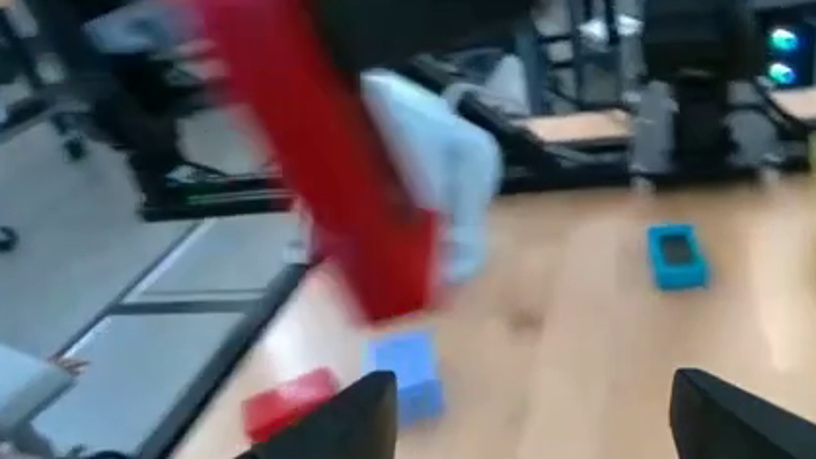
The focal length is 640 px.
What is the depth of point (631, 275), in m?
0.476
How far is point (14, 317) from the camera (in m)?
2.504
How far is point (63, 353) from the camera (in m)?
2.219
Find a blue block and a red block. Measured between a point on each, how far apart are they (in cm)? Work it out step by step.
Blue block: at (400, 353), depth ≈ 42.3 cm
Red block: at (275, 409), depth ≈ 41.2 cm
Difference in the image plane ≈ 8.7 cm
Depth difference = 42.3 − 41.2 = 1.1 cm
Distance = √(difference in the image plane² + depth difference²) = √(8.7² + 1.1²) = 8.8 cm
